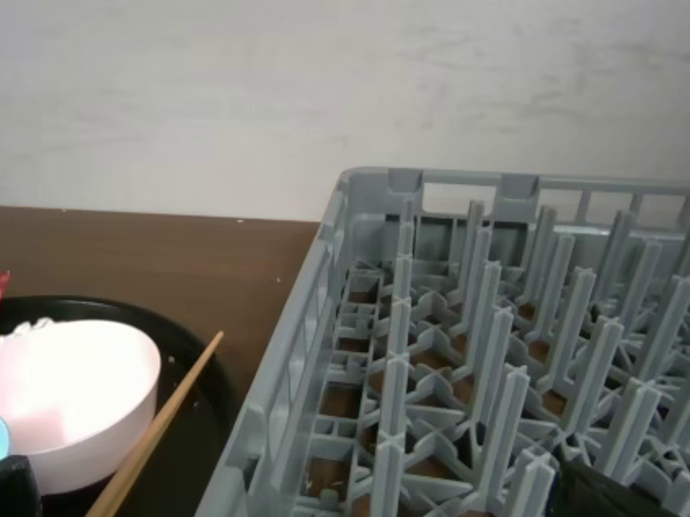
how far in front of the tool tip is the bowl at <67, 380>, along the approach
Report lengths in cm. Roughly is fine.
The bowl at <67, 380> is 22cm ahead.

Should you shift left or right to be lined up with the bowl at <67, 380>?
Left for the bowl at <67, 380>.

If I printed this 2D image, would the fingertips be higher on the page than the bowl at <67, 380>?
No.

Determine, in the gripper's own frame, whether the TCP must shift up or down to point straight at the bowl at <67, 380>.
It's down in the gripper's frame.

